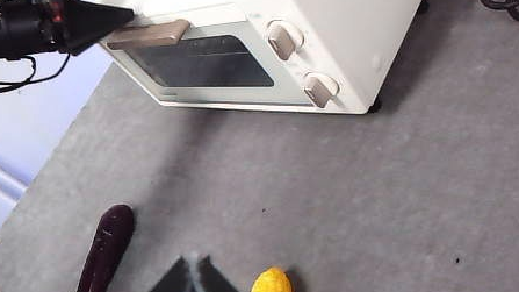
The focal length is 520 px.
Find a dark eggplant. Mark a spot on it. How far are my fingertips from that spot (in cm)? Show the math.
Where the fingertips would meet: pixel (196, 269), depth: about 13.4 cm
Dark eggplant: pixel (101, 257), depth: about 67.4 cm
Forward = object depth - fingertip depth = 67.4 - 13.4 = 54.0 cm
Right of the fingertips: about -12.3 cm
Down from the fingertips: about 8.9 cm
Straight-line distance = sqrt(forward^2 + right^2 + down^2) = sqrt(54.0^2 + (-12.3)^2 + 8.9^2) = 56.1 cm
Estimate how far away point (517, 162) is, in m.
0.453
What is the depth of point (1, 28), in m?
0.540
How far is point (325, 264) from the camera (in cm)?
51.2
